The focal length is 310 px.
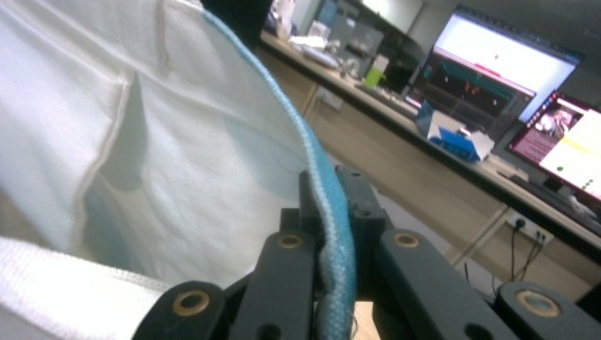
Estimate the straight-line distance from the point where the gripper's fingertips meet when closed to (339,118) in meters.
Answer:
1.819

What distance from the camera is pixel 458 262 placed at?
1631mm

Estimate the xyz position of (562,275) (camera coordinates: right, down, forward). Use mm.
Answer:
(1159, 469, 1354)

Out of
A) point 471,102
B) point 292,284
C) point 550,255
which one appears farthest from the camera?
point 471,102

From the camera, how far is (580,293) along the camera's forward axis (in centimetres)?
132.6

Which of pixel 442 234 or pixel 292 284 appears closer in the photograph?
pixel 292 284

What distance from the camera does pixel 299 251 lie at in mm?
68

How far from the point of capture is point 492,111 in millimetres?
1763

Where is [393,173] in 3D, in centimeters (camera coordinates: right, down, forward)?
(53.2, 2.2, 175.8)

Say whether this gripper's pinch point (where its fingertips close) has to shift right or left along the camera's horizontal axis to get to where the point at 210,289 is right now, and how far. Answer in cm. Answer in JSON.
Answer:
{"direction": "left", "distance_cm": 2.6}

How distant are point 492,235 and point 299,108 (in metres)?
1.298

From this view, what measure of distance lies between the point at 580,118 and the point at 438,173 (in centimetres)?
71.4

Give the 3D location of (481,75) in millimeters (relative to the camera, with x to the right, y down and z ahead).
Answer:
(1043, -541, 1762)

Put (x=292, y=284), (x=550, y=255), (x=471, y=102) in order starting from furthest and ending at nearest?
(x=471, y=102)
(x=550, y=255)
(x=292, y=284)

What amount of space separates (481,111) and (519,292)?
2.048 metres

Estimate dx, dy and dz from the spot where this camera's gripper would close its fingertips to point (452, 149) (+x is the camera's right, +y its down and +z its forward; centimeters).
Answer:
(69.6, -10.0, 130.4)

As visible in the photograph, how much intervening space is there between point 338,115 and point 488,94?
2.839 feet

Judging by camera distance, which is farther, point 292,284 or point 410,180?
point 410,180

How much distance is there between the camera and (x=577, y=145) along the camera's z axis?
1.527 m

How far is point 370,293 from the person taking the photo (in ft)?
0.260

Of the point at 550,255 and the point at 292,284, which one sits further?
the point at 550,255

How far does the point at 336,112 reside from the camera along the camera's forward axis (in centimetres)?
189.3

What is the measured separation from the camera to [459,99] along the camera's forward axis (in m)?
1.853

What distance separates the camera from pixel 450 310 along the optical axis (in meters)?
0.053

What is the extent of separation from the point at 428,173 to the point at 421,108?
1.141ft

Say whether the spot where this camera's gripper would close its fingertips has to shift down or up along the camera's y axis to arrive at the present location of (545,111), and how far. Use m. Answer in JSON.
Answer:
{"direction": "up", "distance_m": 0.309}

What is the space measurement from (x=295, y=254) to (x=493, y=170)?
167.6 centimetres
